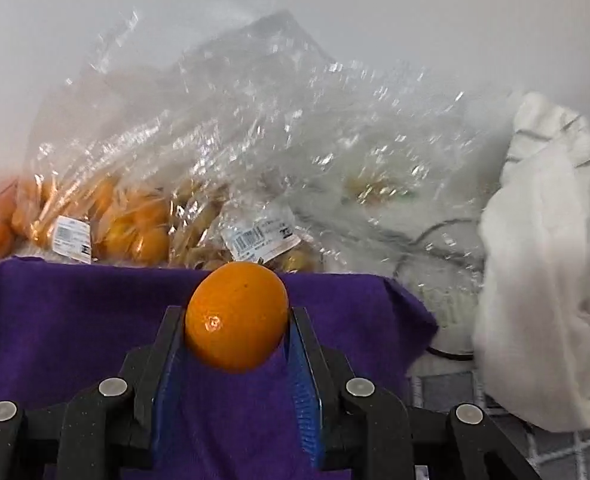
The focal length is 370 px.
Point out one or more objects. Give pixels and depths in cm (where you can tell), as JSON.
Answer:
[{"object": "white towel", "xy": [551, 294]}, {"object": "purple cloth", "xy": [85, 344], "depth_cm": 24.2}]

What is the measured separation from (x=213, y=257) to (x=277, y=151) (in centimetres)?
9.8

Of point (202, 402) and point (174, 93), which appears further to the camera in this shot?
point (174, 93)

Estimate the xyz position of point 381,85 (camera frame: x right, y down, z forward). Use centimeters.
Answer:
(6.9, -11.4, 25.7)

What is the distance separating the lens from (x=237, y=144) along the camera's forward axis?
11.46 inches

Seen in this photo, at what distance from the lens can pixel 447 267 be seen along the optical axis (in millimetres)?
283

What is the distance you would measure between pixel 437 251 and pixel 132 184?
276 mm

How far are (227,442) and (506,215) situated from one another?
238mm

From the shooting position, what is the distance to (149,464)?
0.201ft

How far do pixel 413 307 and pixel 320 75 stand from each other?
18.1 centimetres

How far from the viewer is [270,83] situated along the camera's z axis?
28.1cm

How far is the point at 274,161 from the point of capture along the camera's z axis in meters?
0.290

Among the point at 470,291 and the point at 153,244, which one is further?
the point at 153,244

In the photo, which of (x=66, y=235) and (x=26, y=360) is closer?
(x=26, y=360)

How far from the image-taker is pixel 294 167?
0.292 m

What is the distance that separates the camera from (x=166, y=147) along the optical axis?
0.307 m

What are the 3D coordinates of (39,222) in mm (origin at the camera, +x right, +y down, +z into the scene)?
(-258, -16, 310)

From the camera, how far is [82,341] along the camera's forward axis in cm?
24.4
